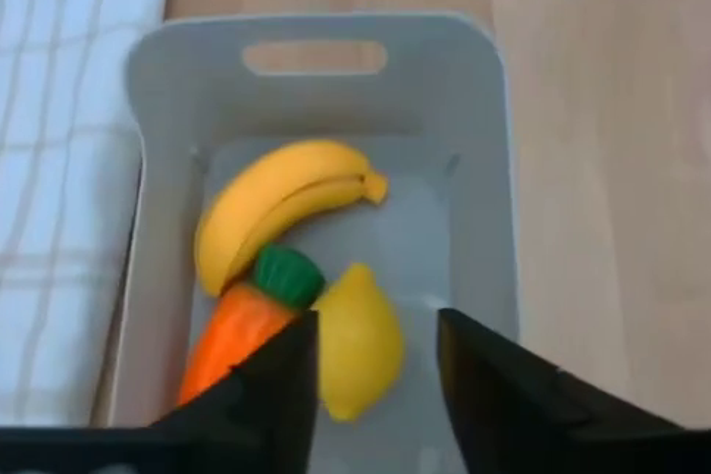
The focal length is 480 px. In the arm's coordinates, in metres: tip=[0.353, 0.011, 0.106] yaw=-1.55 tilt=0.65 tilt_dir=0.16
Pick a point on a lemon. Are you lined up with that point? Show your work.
Lemon: at (359, 341)
Spot straight below the gripper: (380, 351)
Offset right in the image ≈ -0.008 m
Offset up in the image ≈ 0.003 m
Image right, in the arm's axes = (cos(yaw), sin(yaw)) = (cos(-1.55), sin(-1.55)) = (0.021, -1.000)
Image up, in the arm's axes = (-sin(yaw), cos(yaw)) = (1.000, 0.021)
Move = offset right × image right + offset up × image up = -0.008 × (0.021, -1.000) + 0.003 × (1.000, 0.021) = (0.003, 0.008) m
Target = tip + move = (0.353, 0.011) + (0.003, 0.008) = (0.356, 0.019) m
Distance to move = √(0.003² + 0.008²) = 0.009 m
Lined up (within 0.02 m)? 0.009 < 0.02, so yes
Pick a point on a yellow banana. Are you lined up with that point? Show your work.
Yellow banana: at (278, 201)
Spot straight below the gripper: (380, 351)
Offset right in the image ≈ -0.042 m
Offset up in the image ≈ 0.063 m
Image right, in the arm's axes = (cos(yaw), sin(yaw)) = (cos(-1.55), sin(-1.55)) = (0.021, -1.000)
Image up, in the arm's axes = (-sin(yaw), cos(yaw)) = (1.000, 0.021)
Move = offset right × image right + offset up × image up = -0.042 × (0.021, -1.000) + 0.063 × (1.000, 0.021) = (0.062, 0.043) m
Target = tip + move = (0.353, 0.011) + (0.062, 0.043) = (0.415, 0.054) m
Distance to move = √(0.062² + 0.043²) = 0.075 m
Lined up (within 0.02 m)? 0.075 ≥ 0.02, so no
